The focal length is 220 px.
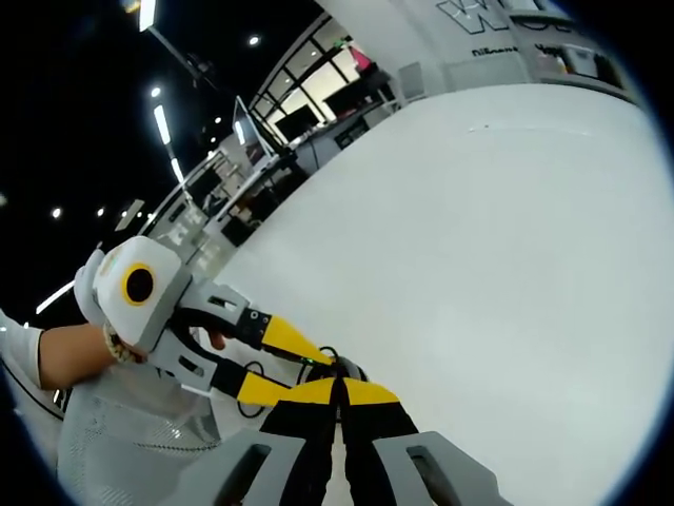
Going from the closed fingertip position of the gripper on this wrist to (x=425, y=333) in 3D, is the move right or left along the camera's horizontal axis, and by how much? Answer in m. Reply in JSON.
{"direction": "right", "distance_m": 0.053}

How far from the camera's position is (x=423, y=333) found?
0.449 feet

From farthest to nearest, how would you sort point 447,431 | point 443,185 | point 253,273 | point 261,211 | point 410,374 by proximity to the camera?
point 261,211, point 253,273, point 443,185, point 410,374, point 447,431

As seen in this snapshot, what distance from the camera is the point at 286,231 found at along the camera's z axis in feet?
1.334

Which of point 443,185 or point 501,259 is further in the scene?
point 443,185

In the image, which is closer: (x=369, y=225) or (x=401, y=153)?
(x=369, y=225)

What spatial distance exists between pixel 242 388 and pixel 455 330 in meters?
0.138

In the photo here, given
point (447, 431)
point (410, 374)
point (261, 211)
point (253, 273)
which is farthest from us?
point (261, 211)

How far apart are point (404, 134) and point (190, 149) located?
13.426 feet

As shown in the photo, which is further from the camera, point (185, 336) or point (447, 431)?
point (185, 336)

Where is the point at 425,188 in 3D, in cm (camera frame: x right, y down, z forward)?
(10.6, -9.7, 24.9)

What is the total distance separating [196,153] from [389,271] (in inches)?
171.47

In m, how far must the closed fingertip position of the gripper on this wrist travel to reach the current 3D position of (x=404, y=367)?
0.038

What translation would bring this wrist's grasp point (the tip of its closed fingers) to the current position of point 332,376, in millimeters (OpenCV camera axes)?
(-9, 7, 3)

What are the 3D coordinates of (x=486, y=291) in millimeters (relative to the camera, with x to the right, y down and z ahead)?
(100, 17, 128)

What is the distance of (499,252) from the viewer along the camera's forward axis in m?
0.138

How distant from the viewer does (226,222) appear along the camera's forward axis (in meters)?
2.824

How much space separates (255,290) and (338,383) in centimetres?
25.2

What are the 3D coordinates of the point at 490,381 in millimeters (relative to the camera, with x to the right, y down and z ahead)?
(83, 63, 91)

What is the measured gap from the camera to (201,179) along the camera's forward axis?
2.331 meters

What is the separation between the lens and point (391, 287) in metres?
0.180

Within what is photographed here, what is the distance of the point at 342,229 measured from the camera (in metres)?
0.289

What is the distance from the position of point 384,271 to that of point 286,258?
17.5 centimetres

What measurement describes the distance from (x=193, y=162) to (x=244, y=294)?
420.6cm

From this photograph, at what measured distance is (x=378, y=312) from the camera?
6.71 inches

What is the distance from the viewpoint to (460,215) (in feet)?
0.611

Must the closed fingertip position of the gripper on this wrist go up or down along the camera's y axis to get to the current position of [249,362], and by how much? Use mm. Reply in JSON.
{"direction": "down", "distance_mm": 42}
